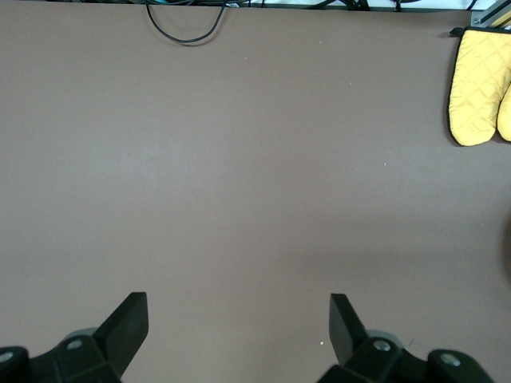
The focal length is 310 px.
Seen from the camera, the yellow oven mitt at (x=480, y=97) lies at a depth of 616 mm.
